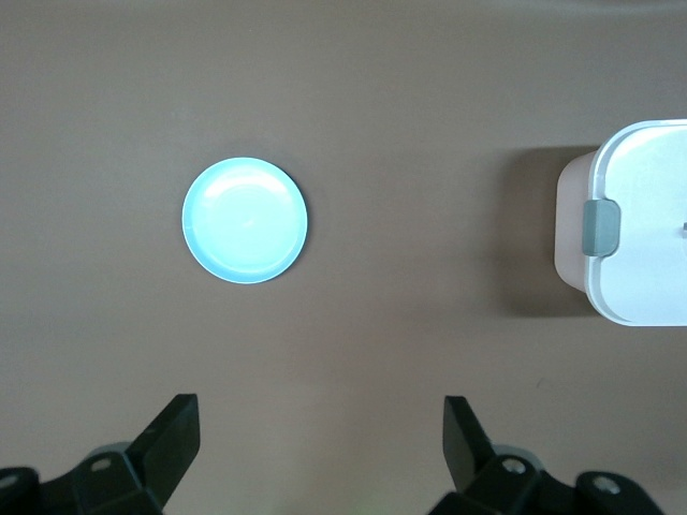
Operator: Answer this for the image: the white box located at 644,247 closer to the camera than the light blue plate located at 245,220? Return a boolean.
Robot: True
